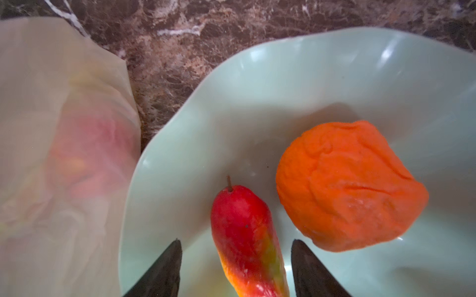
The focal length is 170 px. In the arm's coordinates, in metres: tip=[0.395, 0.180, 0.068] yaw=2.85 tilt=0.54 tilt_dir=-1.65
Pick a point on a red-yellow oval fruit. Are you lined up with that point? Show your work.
Red-yellow oval fruit: pixel (244, 231)
Spot straight below the gripper: (237, 244)
Gap right in the image ~ 0.003 m
Gap up in the image ~ 0.006 m
Image right, in the arm's axes = (cos(yaw), sin(yaw)) = (cos(2.85), sin(2.85)) = (-0.958, 0.287)
Image up, in the arm's axes = (-sin(yaw), cos(yaw)) = (-0.287, -0.958)
Move = gap right * image right + gap up * image up = 0.003 * (-0.958, 0.287) + 0.006 * (-0.287, -0.958) = (-0.005, -0.005) m
Target = tip + move = (0.395, 0.180) + (-0.005, -0.005) = (0.390, 0.175) m
Distance to move = sqrt((-0.005)**2 + (-0.005)**2) = 0.007 m
Lined up (within 0.02 m)? 0.007 < 0.02, so yes
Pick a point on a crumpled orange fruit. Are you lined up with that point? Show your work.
Crumpled orange fruit: pixel (350, 187)
Spot straight below the gripper: (237, 244)
Gap right in the image ~ 0.054 m
Gap up in the image ~ 0.034 m
Image right, in the arm's axes = (cos(yaw), sin(yaw)) = (cos(2.85), sin(2.85)) = (-0.958, 0.287)
Image up, in the arm's axes = (-sin(yaw), cos(yaw)) = (-0.287, -0.958)
Move = gap right * image right + gap up * image up = 0.054 * (-0.958, 0.287) + 0.034 * (-0.287, -0.958) = (-0.061, -0.017) m
Target = tip + move = (0.395, 0.180) + (-0.061, -0.017) = (0.334, 0.163) m
Distance to move = sqrt((-0.061)**2 + (-0.017)**2) = 0.063 m
Lined up (within 0.02 m)? 0.063 >= 0.02, so no
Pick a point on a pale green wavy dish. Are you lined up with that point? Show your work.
Pale green wavy dish: pixel (231, 103)
Spot straight below the gripper: (237, 244)
Gap right in the image ~ -0.003 m
Gap up in the image ~ 0.077 m
Image right, in the arm's axes = (cos(yaw), sin(yaw)) = (cos(2.85), sin(2.85)) = (-0.958, 0.287)
Image up, in the arm's axes = (-sin(yaw), cos(yaw)) = (-0.287, -0.958)
Move = gap right * image right + gap up * image up = -0.003 * (-0.958, 0.287) + 0.077 * (-0.287, -0.958) = (-0.019, -0.075) m
Target = tip + move = (0.395, 0.180) + (-0.019, -0.075) = (0.376, 0.105) m
Distance to move = sqrt((-0.019)**2 + (-0.075)**2) = 0.077 m
Lined up (within 0.02 m)? 0.077 >= 0.02, so no
